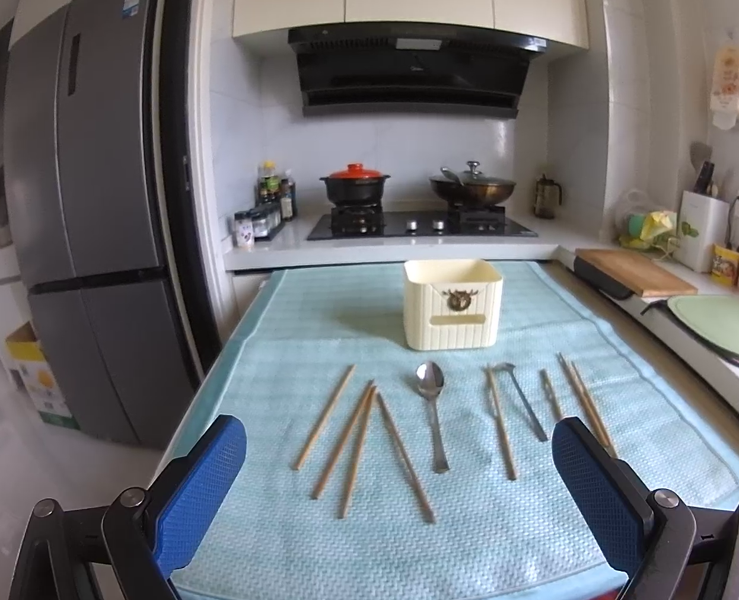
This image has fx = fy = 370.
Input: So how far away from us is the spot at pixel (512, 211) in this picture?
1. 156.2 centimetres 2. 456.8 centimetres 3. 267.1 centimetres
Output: 1.
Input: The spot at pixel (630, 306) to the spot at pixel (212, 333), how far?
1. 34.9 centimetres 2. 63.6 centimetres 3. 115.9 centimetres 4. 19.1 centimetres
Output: 3.
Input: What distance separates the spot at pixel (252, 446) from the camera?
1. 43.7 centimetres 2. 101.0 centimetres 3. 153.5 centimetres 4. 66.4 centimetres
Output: 1.
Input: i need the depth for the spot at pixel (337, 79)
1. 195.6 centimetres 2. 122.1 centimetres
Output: 2.
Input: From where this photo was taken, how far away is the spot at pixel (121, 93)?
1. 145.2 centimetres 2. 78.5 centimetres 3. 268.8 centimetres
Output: 2.
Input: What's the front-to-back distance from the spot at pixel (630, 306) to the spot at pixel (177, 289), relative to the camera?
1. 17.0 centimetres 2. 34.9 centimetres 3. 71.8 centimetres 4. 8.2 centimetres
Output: 2.
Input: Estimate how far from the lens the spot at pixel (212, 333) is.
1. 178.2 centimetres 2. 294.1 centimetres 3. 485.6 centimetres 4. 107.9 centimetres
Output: 4.
